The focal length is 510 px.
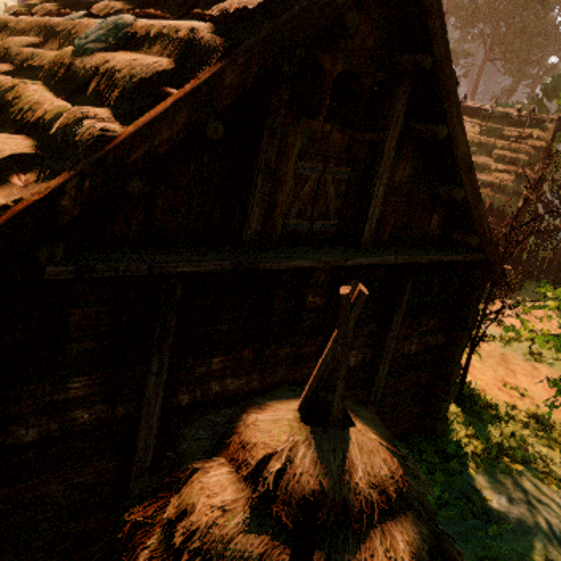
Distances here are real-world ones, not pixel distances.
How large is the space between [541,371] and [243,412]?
1304cm

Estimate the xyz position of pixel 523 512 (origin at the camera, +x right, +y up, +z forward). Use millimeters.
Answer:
(4017, -3741, 8572)

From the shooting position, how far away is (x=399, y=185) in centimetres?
755

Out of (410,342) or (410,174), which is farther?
(410,342)

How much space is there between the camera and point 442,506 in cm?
835

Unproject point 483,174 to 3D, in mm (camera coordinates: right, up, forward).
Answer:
(10013, 5292, 23915)

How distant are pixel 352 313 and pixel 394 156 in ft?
15.7

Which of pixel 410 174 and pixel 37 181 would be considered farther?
pixel 410 174

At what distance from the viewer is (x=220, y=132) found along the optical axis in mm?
4806

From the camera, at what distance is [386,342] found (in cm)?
816

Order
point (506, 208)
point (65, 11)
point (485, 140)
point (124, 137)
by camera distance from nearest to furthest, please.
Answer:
point (124, 137) < point (65, 11) < point (506, 208) < point (485, 140)

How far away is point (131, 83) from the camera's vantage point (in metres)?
4.78

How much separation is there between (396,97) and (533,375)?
10307mm

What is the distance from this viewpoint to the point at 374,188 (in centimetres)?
707

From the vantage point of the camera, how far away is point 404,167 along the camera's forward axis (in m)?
7.46

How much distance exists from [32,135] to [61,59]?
5.67 ft

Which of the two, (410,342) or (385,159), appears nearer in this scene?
(385,159)

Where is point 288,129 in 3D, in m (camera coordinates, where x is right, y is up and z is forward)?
(0.11, 1.84, 5.95)

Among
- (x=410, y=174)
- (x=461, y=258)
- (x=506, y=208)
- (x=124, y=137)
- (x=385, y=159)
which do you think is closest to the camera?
(x=124, y=137)

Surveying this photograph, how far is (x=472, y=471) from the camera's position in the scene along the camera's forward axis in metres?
9.28

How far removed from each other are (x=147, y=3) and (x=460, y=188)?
5.54 m

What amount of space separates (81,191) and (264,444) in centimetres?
258

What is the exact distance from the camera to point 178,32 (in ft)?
17.0
